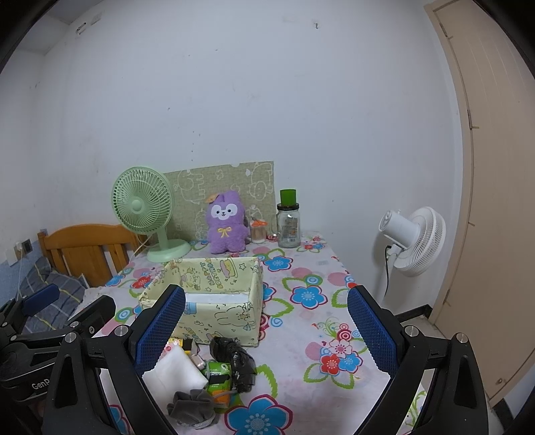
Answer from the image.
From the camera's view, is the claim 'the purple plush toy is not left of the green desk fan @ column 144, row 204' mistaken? no
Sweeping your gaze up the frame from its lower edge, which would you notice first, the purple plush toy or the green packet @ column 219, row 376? the green packet
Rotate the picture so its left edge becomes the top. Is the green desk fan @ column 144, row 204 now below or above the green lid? above
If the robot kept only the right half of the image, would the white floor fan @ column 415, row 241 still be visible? yes
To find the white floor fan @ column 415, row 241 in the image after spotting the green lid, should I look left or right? right
